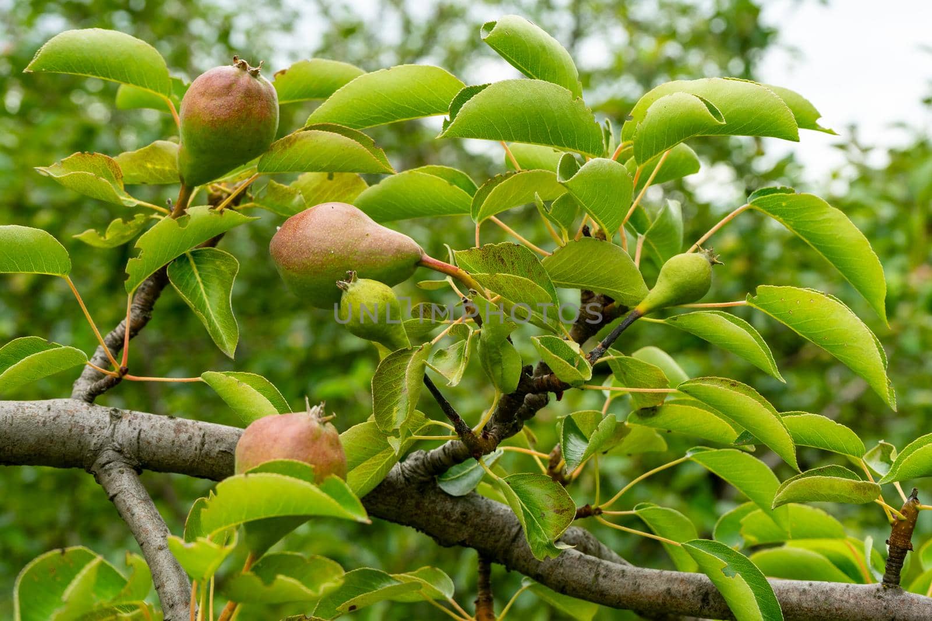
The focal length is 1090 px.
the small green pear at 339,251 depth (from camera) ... 15 in
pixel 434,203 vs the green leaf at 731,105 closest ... the green leaf at 731,105
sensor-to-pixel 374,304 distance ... 14 in
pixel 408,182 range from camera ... 18 in
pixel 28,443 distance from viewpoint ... 17 in
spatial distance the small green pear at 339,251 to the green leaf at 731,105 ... 6 in
